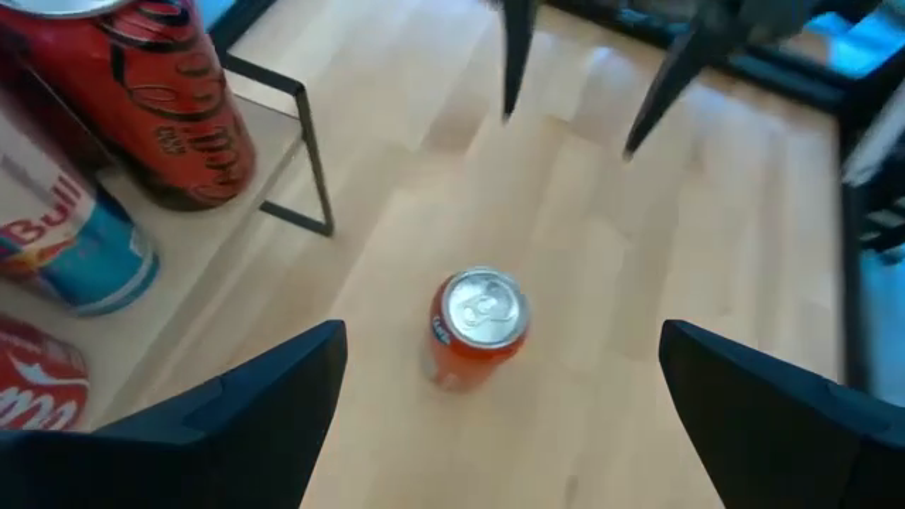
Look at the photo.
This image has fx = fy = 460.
Tell me whether the red cola can at [123, 55] is left or right of the end effector.
a. left
b. right
a. left
If the end effector travels 4.6 cm straight along where it's pointed, does it stop short of the red cola can at [123, 55]?
a. No
b. Yes
b. Yes
In the wrist image, what vertical offset does the red cola can at [123, 55] have from the end effector's pointing axis?
a. up by 6.8 cm
b. down by 6.8 cm
a. up by 6.8 cm
how far ahead along the gripper direction is the canned beverage at [478, 308]
a. 24.4 cm
b. 15.4 cm
c. 61.0 cm
d. 38.6 cm
b. 15.4 cm
